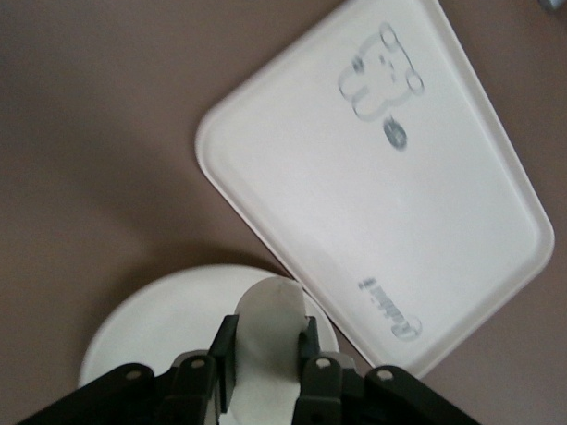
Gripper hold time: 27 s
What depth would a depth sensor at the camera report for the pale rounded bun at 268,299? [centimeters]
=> 15.0 cm
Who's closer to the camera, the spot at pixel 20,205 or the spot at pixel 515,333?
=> the spot at pixel 20,205
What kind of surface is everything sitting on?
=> A plain brownish surface.
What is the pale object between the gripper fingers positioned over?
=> The white round plate
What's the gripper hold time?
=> 27 s
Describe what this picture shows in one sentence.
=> A black gripper holds a pale, rounded object above a white round plate, beside a white rounded rectangular item with a cartoon drawing on it.
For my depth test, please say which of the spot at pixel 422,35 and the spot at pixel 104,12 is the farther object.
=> the spot at pixel 422,35
